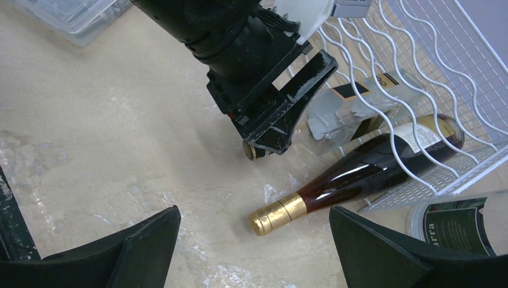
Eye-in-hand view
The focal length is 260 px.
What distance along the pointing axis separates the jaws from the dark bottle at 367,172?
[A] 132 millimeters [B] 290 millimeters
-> [A] 132 millimeters
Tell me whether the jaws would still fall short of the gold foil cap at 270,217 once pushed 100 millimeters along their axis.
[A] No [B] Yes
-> [A] No
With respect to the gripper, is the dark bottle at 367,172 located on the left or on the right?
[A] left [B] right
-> [B] right
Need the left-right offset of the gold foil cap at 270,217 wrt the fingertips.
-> Right 17 millimeters.
